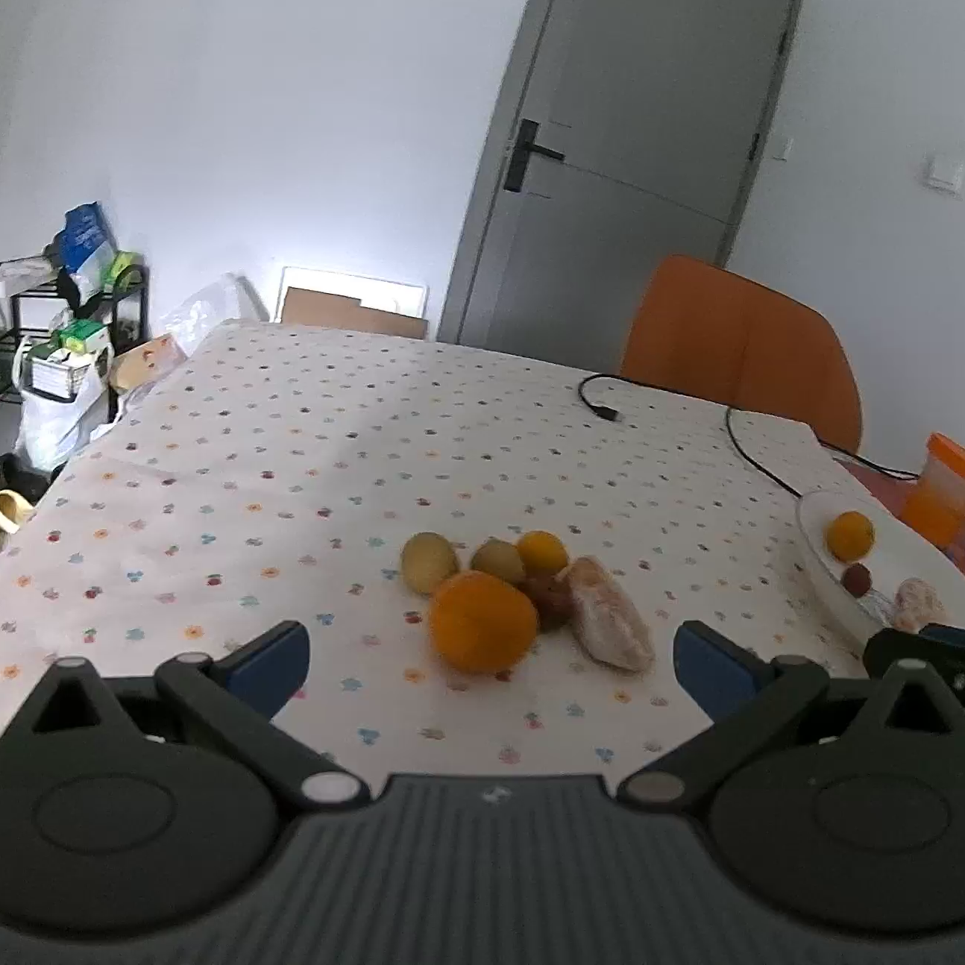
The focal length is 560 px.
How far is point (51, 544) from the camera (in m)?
0.20
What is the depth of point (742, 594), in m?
0.30
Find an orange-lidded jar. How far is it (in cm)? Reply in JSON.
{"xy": [954, 478], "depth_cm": 44.8}
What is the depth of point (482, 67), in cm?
125.9
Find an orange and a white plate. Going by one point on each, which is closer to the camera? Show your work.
Orange: pixel (482, 623), depth ≈ 20.0 cm
White plate: pixel (900, 555), depth ≈ 37.1 cm
Compare the depths: 20.0 < 37.1
Closer to the camera: orange
